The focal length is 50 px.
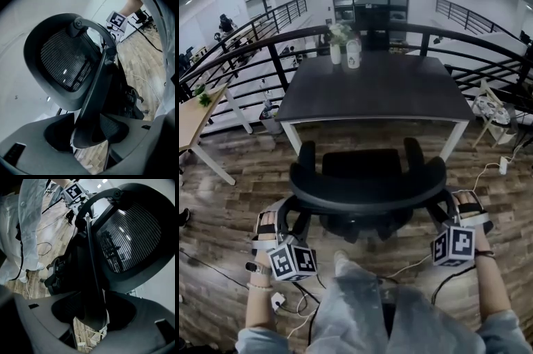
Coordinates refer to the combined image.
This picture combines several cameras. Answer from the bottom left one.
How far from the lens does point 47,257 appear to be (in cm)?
89.7

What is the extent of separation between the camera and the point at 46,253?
2.923 feet

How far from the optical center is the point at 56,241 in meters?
1.136

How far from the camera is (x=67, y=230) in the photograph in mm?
1529

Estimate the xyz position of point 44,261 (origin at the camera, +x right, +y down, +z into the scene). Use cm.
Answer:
(-77.7, -9.5, 83.5)

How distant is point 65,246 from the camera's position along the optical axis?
1.293 metres

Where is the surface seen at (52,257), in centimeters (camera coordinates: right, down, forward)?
(-70.7, -17.5, 96.0)

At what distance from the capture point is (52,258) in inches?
37.61

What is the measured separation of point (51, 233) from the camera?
3.533 feet
